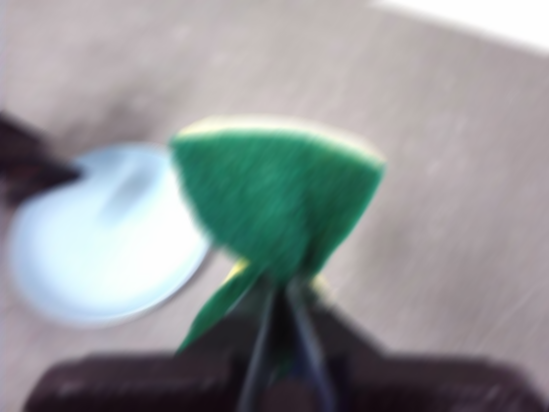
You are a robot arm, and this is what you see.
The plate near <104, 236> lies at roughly 41.1 centimetres from the camera.
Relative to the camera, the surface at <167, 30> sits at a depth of 56.2 centimetres.
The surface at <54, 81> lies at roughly 51.2 centimetres from the camera.
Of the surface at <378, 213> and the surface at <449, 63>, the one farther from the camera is the surface at <449, 63>.
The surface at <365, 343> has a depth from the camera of 8.5 centimetres.
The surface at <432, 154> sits 47.8 centimetres from the camera.
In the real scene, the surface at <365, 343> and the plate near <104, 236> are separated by 38.6 centimetres, point to point.
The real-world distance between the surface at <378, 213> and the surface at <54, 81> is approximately 45.1 centimetres.
